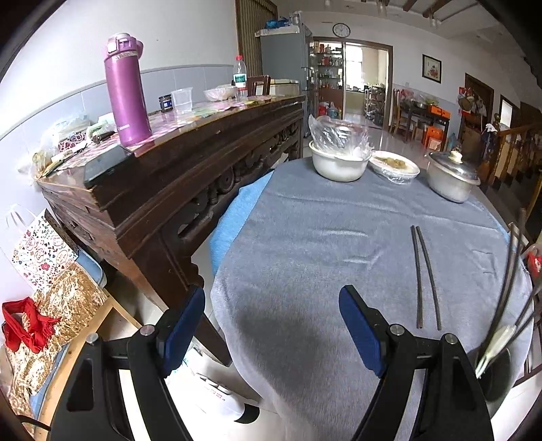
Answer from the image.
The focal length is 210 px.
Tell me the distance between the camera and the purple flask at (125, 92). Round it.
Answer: Roughly 22 cm.
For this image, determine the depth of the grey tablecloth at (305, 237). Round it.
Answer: About 38 cm from the camera.
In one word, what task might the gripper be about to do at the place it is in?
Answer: Tidying
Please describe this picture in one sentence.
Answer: Black gripper fingers reach into a home dining area with a grey-covered table holding bowls, a pot and a pair of chopsticks, beside a dark carved wooden sideboard with a purple bottle on top.
